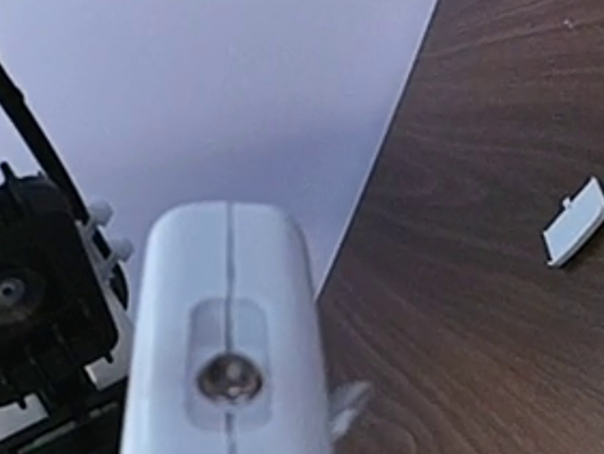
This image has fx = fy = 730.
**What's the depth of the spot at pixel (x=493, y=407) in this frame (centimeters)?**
42.7 cm

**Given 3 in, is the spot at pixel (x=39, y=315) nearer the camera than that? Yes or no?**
No

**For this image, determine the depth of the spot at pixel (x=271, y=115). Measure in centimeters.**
78.9 cm

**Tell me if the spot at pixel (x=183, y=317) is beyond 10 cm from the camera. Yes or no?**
No

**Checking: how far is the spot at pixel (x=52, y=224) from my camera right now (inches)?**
5.1 in

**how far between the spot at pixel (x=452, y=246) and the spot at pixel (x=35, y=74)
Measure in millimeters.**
465 mm

